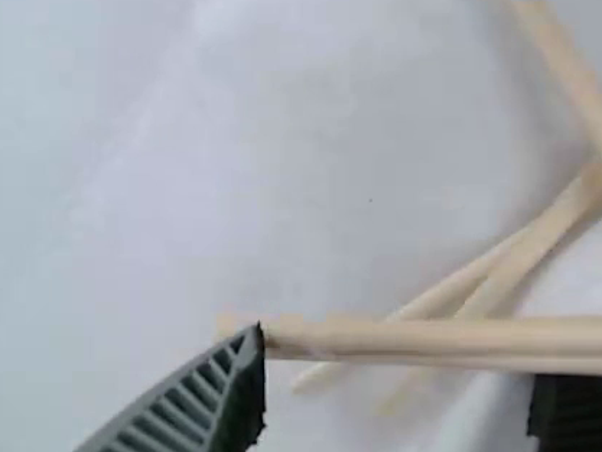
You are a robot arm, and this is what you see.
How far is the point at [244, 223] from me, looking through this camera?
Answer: Depth: 8.8 inches.
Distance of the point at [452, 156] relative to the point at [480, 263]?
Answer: Around 1.1 inches, point to point.
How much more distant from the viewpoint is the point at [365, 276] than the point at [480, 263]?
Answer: It's 1.1 inches farther away.
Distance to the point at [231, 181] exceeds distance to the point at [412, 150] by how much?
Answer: Around 2.2 inches deeper.
